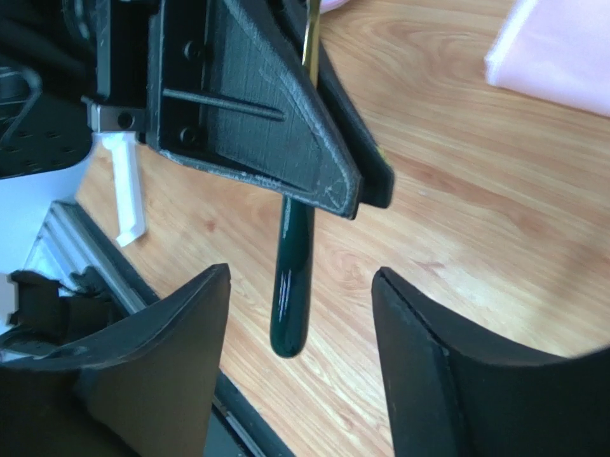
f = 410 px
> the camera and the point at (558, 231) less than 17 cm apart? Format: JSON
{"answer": false}
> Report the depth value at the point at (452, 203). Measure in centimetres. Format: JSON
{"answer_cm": 31.8}
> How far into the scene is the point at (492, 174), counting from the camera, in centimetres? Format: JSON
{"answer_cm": 30.4}
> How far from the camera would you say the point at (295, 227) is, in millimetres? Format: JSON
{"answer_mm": 137}
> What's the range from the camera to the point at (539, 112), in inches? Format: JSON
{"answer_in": 11.5}
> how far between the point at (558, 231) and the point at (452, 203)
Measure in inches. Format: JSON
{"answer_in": 2.9}
